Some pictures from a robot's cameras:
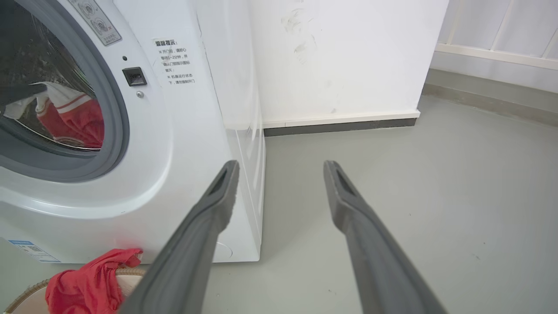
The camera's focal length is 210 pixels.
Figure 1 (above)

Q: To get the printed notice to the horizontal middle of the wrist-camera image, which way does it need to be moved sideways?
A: right
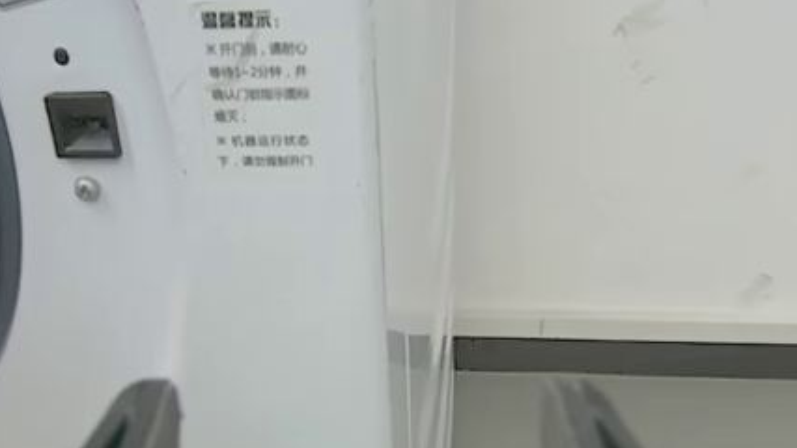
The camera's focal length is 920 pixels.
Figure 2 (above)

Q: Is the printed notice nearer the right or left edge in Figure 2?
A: left
